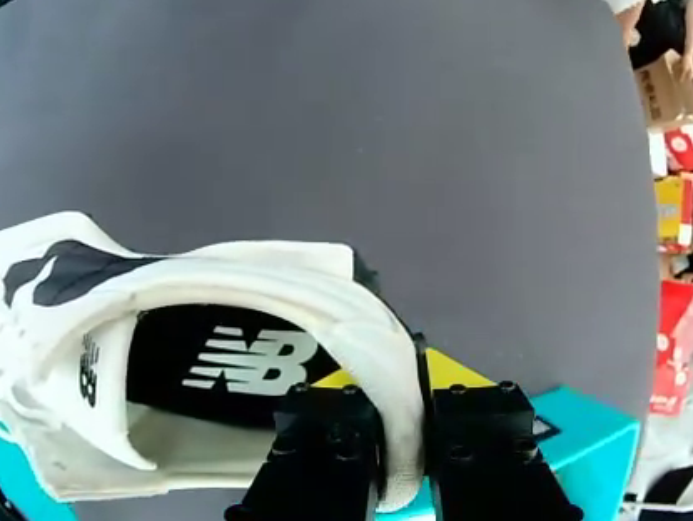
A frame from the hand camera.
**Distance of the point at x=605, y=413 from the lens (millimeters)?**
294 millimeters.

**Distance of the point at x=610, y=222 from the lens (millimeters)?**
392 millimeters.

**Distance of the point at x=398, y=19 from the lens (millimeters)?**
349 millimeters.

